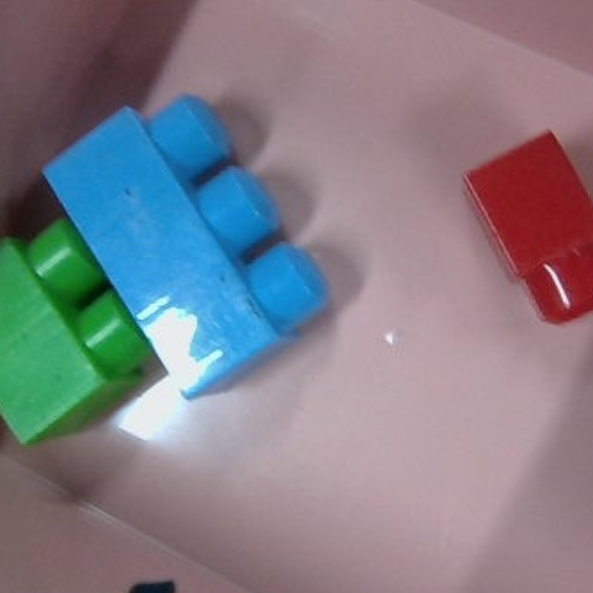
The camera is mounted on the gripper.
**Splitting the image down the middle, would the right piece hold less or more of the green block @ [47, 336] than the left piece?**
Less

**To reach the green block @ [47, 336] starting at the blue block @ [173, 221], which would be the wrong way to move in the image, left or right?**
Right

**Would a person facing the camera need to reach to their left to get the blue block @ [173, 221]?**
No

